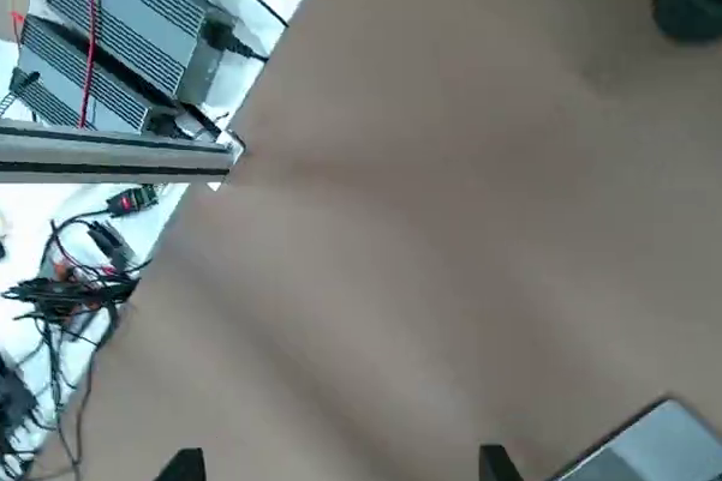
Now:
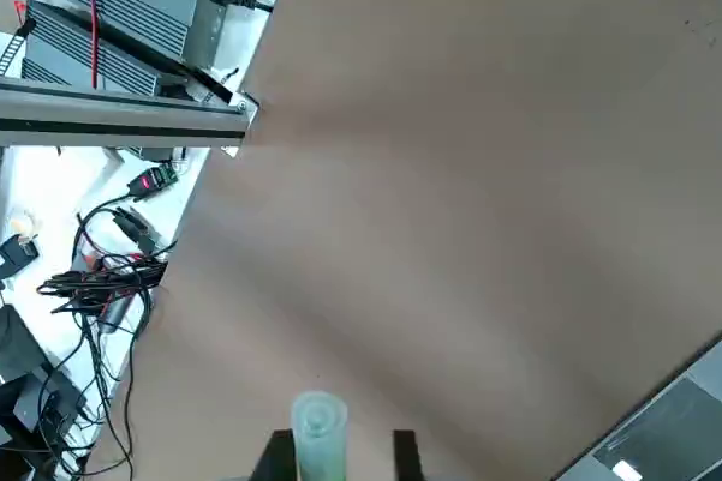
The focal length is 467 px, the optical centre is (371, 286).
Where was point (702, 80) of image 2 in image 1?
[643, 188]
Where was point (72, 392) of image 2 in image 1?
[24, 395]
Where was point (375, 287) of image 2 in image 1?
[338, 330]
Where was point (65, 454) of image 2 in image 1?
[9, 456]
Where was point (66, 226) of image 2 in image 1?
[38, 231]
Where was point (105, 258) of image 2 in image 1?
[75, 268]
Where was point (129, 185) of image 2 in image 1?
[108, 201]
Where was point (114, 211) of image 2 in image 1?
[90, 224]
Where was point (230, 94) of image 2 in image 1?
[218, 131]
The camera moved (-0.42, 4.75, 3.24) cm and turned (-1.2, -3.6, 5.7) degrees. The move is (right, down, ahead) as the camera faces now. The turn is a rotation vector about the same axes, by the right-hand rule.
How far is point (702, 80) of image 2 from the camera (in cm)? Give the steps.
Match in image 1: (643, 188)
Lens distortion: small
Corrected for the turn = (643, 188) rotated by (1.2, 3.6, -5.7) degrees = (673, 144)
Disparity in y = 144 − 80 = 64 px
Pixels from centre = 144 − 286 = -142 px
Depth = (focal length × move down − pixels from centre × move ahead) / disparity = (467 × 4.75 − (-142) × 3.24) / 64 = (2218.25 − (-460.08)) / 64 = 2678.33 / 64 = 41.8 cm
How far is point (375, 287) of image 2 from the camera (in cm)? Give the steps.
Match in image 1: (338, 330)
Lens distortion: small
Corrected for the turn = (338, 330) rotated by (1.2, 3.6, -5.7) degrees = (371, 322)
Disparity in y = 322 − 287 = 35 px
Pixels from centre = 322 − 286 = 36 px
Depth = (focal length × move down − pixels from centre × move ahead) / disparity = (467 × 4.75 − 36 × 3.24) / 35 = (2218.25 − 116.64) / 35 = 2101.61 / 35 = 60.0 cm
